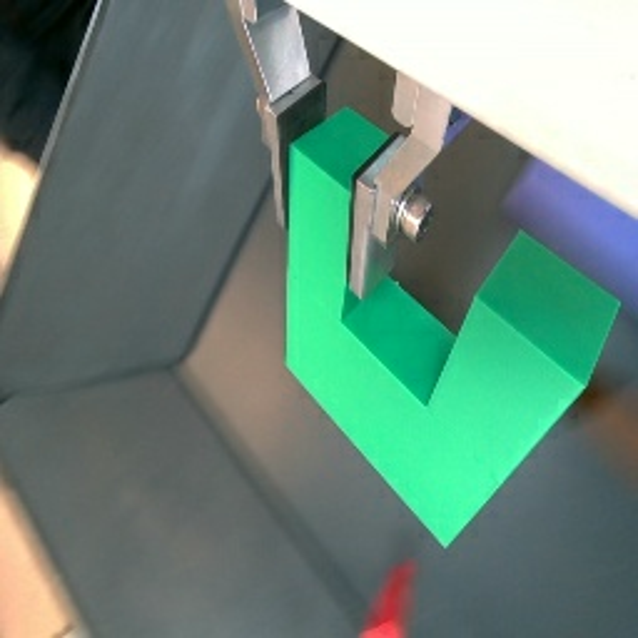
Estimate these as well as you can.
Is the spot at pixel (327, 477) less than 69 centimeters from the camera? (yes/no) Yes
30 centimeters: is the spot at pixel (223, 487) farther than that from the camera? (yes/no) Yes
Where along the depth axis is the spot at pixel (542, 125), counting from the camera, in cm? 6.6 centimeters
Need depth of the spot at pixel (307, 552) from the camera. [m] 0.445 meters
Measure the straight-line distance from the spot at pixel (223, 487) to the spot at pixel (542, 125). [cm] 45.7 centimeters
